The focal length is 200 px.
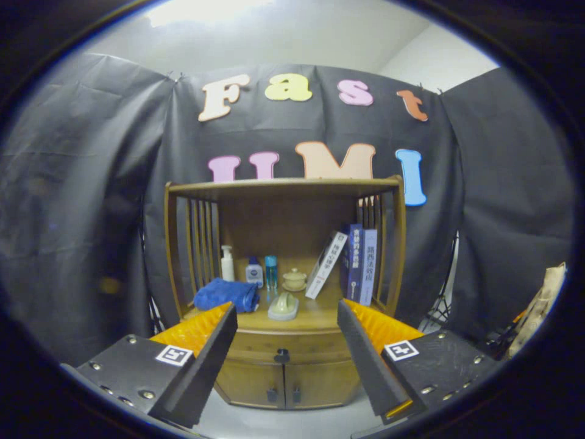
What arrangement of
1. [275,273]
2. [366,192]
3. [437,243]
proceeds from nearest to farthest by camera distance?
[366,192] < [275,273] < [437,243]

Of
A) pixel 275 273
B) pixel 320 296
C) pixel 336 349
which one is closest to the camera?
pixel 336 349

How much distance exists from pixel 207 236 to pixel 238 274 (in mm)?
224

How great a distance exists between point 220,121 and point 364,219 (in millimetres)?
779

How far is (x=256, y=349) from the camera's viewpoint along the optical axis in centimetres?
37.7

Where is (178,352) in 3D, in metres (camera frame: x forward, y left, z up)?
(0.058, 0.050, -0.067)

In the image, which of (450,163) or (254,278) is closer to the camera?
(254,278)

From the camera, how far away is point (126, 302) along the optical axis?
557 mm

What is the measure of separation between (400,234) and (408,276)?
0.594 meters

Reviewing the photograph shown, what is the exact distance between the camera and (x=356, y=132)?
0.788 metres

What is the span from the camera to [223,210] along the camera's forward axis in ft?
2.441

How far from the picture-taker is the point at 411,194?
807 millimetres

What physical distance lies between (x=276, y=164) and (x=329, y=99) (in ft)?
1.606

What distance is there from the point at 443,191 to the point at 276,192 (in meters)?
0.890

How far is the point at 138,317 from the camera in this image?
0.567m

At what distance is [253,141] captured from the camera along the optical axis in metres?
0.770

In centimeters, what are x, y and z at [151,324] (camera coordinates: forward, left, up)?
(61.4, 64.7, -54.5)

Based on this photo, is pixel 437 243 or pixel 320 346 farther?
pixel 437 243

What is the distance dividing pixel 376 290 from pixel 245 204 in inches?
22.50

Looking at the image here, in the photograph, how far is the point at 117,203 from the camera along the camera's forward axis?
0.553 m

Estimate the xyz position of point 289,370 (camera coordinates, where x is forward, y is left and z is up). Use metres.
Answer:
(0.374, 0.006, -0.448)

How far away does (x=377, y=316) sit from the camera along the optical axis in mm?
107

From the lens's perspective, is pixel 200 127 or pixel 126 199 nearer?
pixel 126 199
